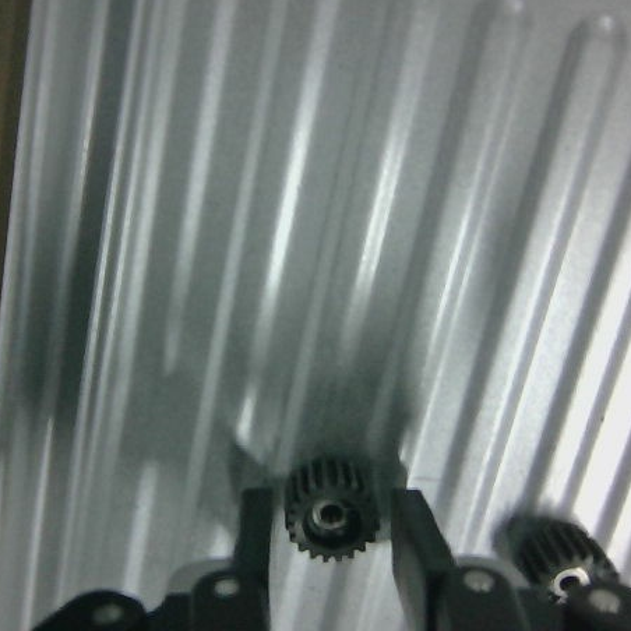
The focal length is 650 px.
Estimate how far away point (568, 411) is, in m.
0.152
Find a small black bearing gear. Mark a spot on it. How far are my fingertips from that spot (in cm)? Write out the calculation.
Where the fingertips would meet: pixel (331, 529), depth: about 16.0 cm
Small black bearing gear: pixel (331, 515), depth: about 15.1 cm
Forward = object depth - fingertip depth = 15.1 - 16.0 = -0.9 cm
Right of the fingertips: about -0.1 cm
Down from the fingertips: about -0.6 cm
Total distance = sqrt(forward^2 + right^2 + down^2) = sqrt((-0.9)^2 + (-0.1)^2 + (-0.6)^2) = 1.1 cm
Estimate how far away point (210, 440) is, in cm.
15.4
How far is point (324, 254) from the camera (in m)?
0.144
